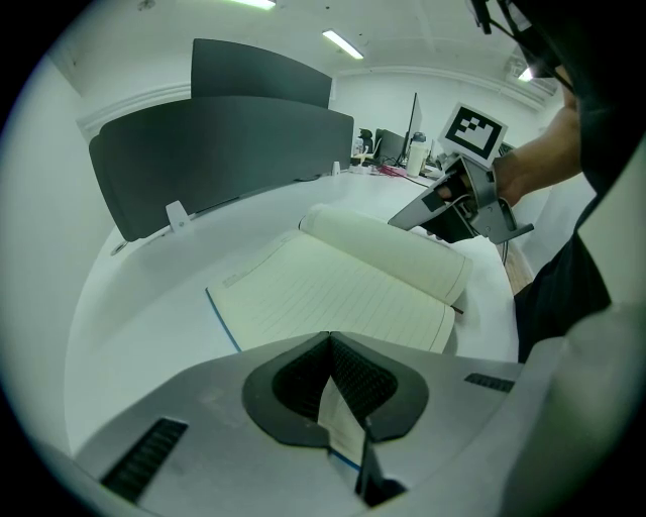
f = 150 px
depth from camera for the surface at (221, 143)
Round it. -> 0.25 meters
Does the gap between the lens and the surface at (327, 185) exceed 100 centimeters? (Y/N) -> N
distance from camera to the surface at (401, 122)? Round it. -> 2.66 meters
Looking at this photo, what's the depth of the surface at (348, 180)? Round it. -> 0.54 meters
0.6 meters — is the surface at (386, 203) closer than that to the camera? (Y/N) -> Y
